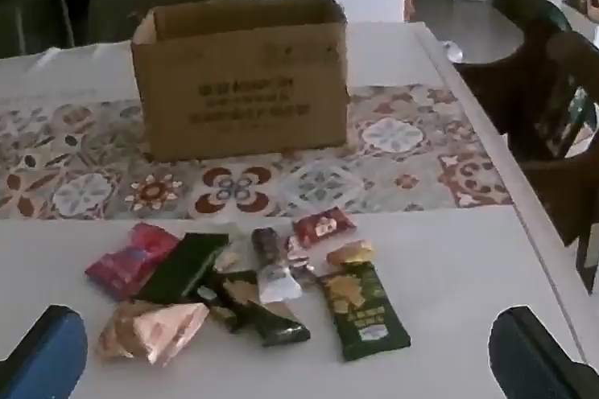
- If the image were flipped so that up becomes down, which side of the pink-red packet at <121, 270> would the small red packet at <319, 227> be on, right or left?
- Right
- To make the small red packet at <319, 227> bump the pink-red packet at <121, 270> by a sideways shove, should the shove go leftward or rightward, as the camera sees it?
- Leftward
